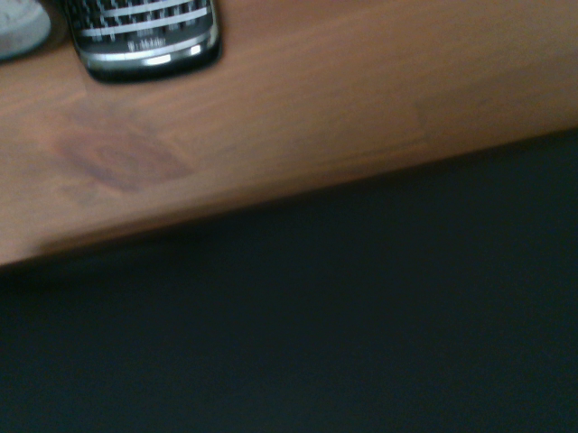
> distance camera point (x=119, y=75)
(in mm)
231
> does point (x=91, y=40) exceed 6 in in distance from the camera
yes
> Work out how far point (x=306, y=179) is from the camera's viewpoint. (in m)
0.251
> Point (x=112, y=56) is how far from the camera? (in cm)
22.6
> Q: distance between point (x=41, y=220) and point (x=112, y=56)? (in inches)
3.3
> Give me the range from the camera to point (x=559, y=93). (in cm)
24.6
